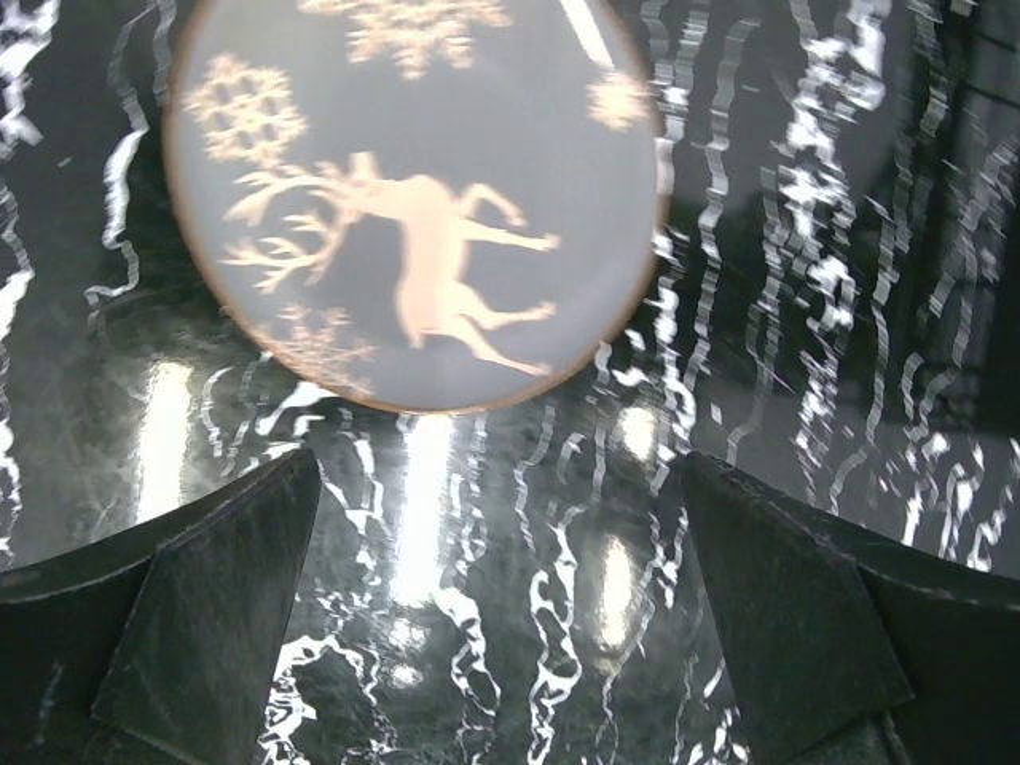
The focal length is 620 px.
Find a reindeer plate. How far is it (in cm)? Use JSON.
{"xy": [411, 182], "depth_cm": 27.6}
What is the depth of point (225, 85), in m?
0.24
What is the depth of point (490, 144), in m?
0.28
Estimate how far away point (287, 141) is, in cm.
25.6
